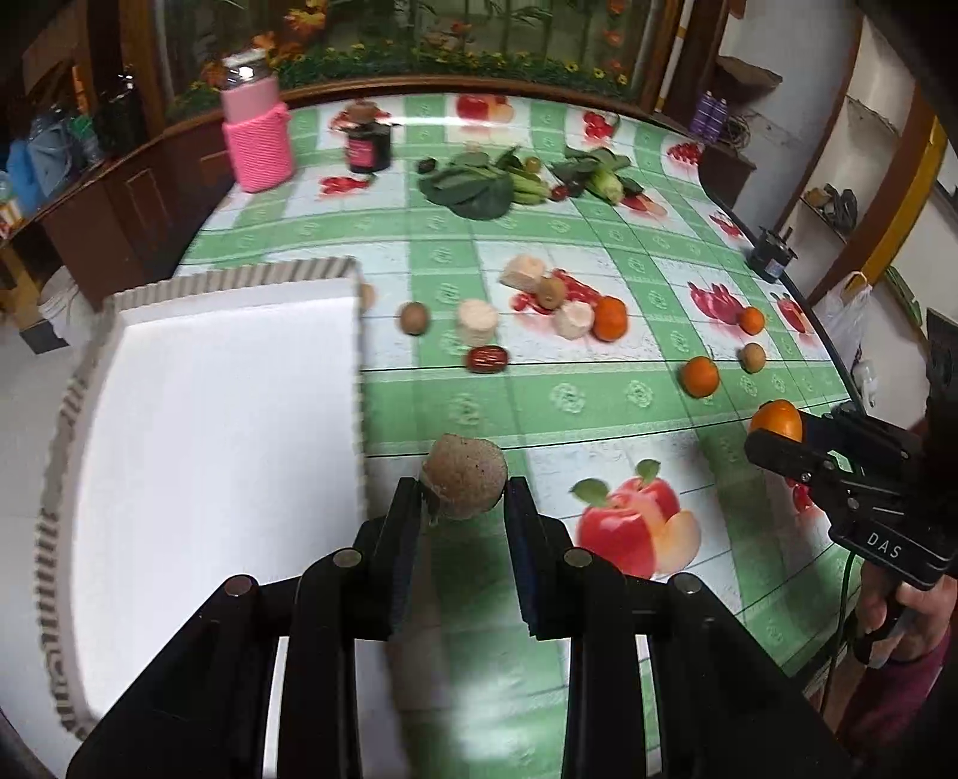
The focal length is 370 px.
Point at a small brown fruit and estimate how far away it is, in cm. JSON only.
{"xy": [750, 356], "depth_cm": 25.9}
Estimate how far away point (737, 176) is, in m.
1.094
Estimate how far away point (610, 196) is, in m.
0.384
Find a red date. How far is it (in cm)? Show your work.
Position in the image: (487, 358)
Edge pixels: (464, 359), (508, 359)
Apparent size = 508 - 464 = 44 px
Physical size ≈ 2.8 cm
Distance = focal length * physical size / apparent size = 370 * 2.8 / 44 = 23.5 cm
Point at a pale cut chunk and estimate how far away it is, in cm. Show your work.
Position in the image: (573, 319)
Edge pixels: (573, 301), (573, 340)
Apparent size = 340 - 301 = 39 px
Physical size ≈ 2.8 cm
Distance = focal length * physical size / apparent size = 370 * 2.8 / 39 = 26.6 cm
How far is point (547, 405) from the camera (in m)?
0.230
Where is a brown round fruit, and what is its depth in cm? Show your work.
Position in the image: (464, 482)
Edge pixels: (422, 485), (507, 464)
Apparent size = sqrt((507 - 422)^2 + (485 - 464)^2) = 88 px
Physical size ≈ 2.8 cm
Distance = focal length * physical size / apparent size = 370 * 2.8 / 88 = 11.8 cm
